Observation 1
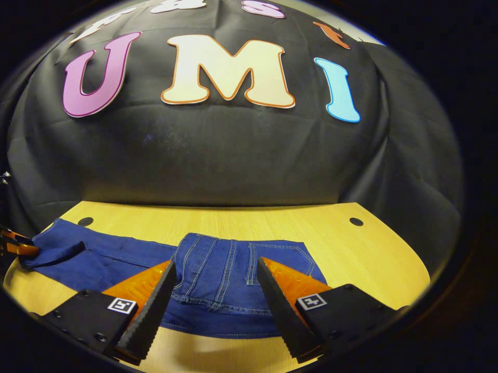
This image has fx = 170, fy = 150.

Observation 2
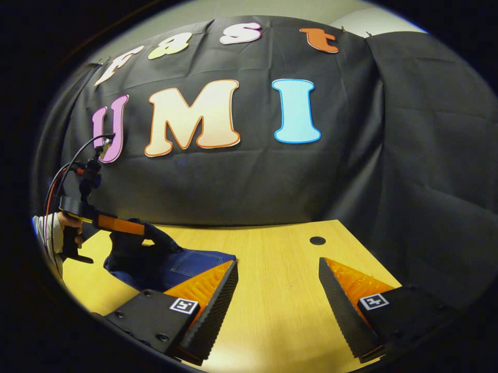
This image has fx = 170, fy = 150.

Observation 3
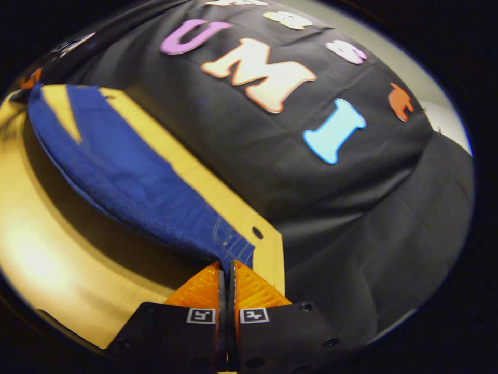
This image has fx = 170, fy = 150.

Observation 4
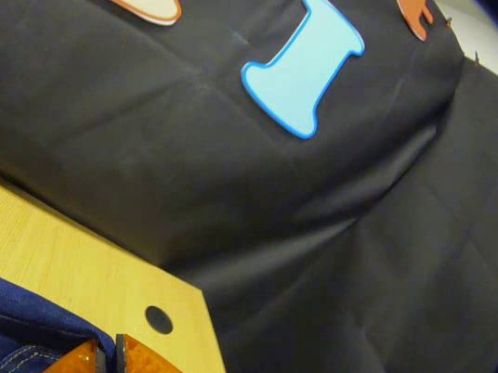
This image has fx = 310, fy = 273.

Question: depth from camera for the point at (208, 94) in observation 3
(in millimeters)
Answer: 491

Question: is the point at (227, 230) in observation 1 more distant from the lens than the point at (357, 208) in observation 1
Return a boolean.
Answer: false

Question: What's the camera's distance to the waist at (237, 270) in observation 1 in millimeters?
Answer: 240

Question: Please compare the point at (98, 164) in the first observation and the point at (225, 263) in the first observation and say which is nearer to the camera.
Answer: point at (225, 263) in the first observation

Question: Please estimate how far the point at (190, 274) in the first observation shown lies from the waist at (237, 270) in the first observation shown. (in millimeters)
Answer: 78

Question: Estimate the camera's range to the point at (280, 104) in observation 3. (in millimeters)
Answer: 509

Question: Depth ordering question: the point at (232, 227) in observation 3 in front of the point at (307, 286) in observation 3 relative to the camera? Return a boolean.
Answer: true

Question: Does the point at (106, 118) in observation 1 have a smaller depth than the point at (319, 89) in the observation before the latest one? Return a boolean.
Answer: true

